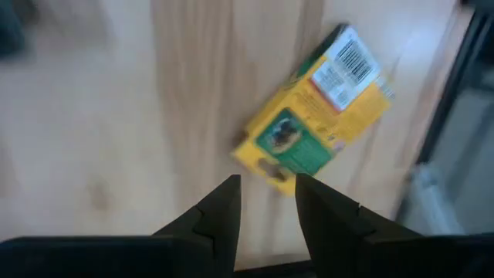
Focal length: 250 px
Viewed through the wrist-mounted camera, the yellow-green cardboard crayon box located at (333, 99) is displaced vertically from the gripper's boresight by 23 mm up.
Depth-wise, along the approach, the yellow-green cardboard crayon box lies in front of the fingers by 80 mm.
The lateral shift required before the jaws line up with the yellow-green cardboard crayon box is 50 mm to the right.
